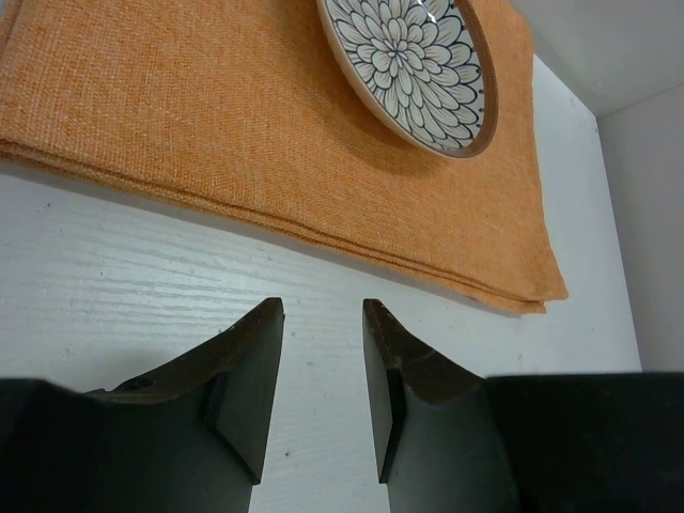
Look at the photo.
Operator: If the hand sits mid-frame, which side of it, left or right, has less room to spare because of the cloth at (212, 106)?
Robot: left
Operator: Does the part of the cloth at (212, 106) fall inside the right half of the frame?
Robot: no
